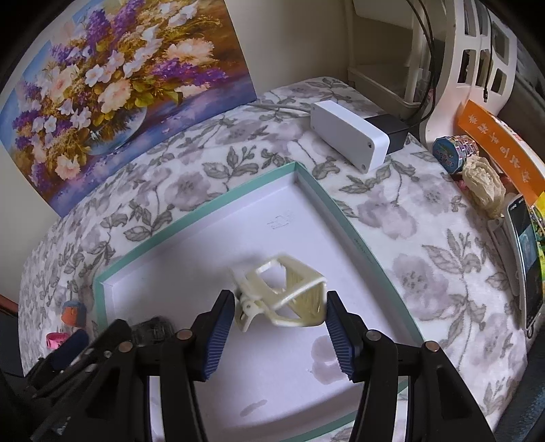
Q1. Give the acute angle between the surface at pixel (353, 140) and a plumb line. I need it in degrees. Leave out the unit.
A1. 7

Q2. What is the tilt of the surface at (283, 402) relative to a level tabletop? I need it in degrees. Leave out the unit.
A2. 1

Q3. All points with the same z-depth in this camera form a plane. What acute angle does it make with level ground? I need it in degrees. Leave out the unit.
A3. 32

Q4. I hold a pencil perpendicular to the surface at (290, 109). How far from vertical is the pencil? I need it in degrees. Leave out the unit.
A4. 0

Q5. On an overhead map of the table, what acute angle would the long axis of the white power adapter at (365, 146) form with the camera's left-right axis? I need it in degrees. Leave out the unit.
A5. 58

